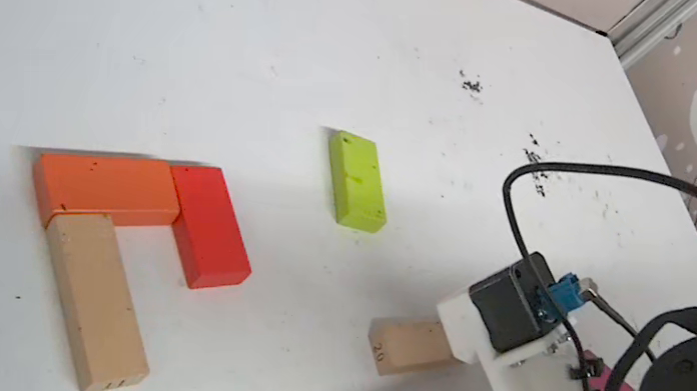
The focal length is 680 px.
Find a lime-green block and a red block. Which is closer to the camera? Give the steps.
Lime-green block: pixel (351, 152), depth ≈ 44.4 cm
Red block: pixel (210, 244), depth ≈ 34.5 cm
Compare the depths: 34.5 < 44.4
Closer: red block
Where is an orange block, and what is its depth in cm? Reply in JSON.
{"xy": [123, 190], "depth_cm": 32.7}
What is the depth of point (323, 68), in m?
0.489
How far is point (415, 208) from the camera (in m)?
0.486
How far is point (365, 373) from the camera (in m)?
0.393
